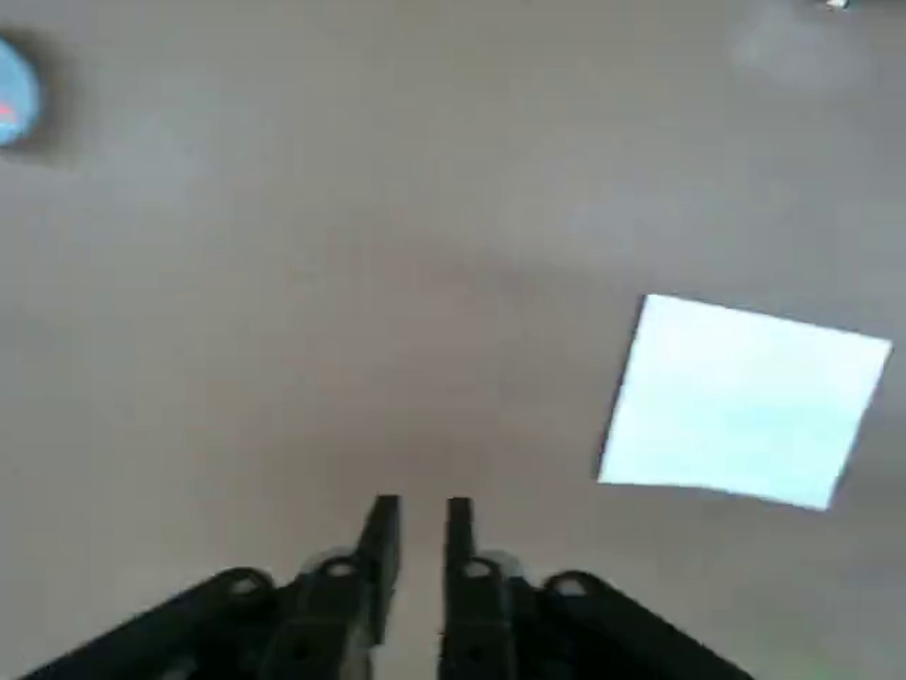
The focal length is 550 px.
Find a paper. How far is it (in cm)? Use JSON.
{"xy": [741, 403], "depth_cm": 60.5}
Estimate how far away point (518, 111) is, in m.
0.490
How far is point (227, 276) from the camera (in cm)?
47.4
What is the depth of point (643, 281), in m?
0.554
